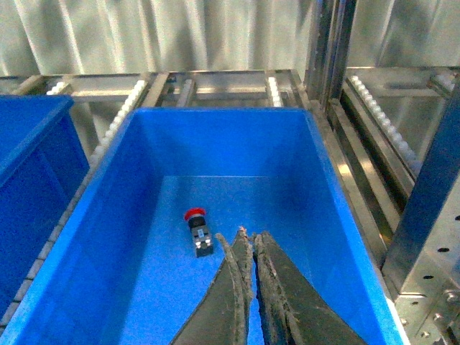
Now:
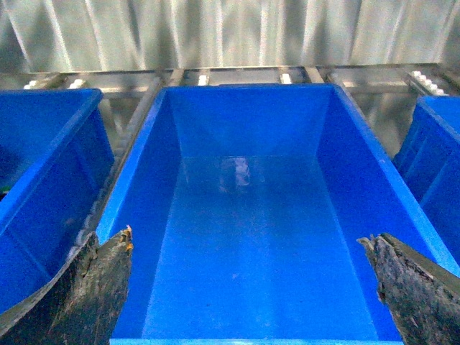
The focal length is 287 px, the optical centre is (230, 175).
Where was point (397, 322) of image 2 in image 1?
on the gripper
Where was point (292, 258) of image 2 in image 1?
hidden
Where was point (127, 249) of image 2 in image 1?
on the gripper
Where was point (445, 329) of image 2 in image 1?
on the gripper
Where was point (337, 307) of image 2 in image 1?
hidden
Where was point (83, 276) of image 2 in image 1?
on the gripper
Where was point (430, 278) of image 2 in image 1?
on the gripper
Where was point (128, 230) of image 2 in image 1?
on the gripper
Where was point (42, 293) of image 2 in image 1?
on the gripper
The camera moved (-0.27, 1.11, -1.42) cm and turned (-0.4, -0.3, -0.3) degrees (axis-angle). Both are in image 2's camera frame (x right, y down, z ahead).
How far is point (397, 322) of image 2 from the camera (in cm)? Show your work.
Match in image 1: it moves with the camera, so can't triangulate
Depth ≈ 8.9 cm
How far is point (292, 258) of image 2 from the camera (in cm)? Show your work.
Match in image 1: hidden, so can't triangulate
Depth ≈ 48.3 cm
